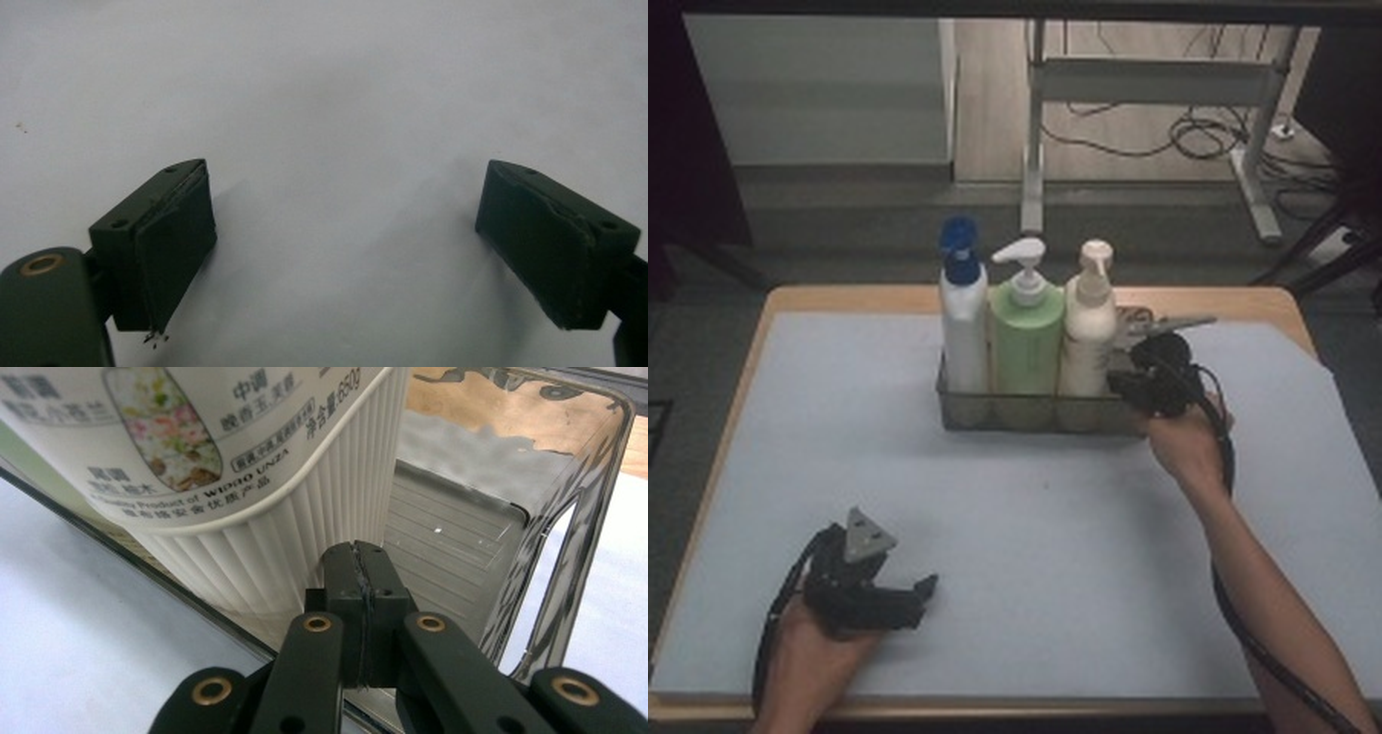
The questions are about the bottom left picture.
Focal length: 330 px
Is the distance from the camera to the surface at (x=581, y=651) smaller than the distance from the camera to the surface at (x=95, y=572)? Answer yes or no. yes
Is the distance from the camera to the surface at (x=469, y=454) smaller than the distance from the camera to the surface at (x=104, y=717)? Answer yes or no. no
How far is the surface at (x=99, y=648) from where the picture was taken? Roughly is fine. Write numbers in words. seventeen centimetres
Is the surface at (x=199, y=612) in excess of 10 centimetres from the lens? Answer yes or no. yes
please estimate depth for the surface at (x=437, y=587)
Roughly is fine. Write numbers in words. seventeen centimetres
